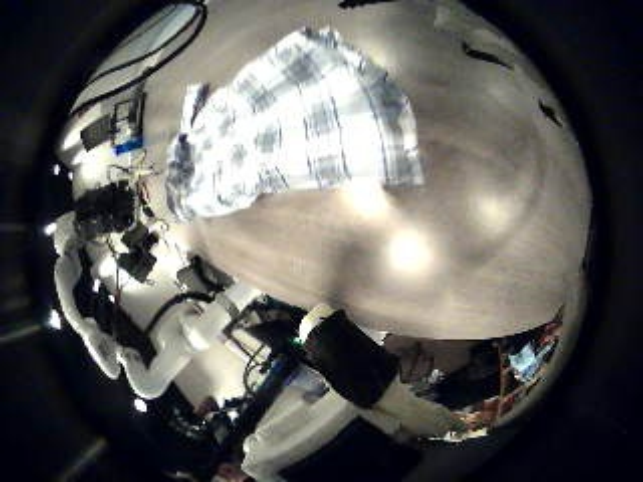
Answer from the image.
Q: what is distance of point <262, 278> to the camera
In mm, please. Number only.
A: 352
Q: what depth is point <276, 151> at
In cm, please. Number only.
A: 15.0
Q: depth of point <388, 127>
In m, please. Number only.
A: 0.099
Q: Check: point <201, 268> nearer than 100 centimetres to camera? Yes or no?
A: no
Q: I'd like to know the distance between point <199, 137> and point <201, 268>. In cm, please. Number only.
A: 176.3
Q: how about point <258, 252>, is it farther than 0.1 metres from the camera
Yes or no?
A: yes
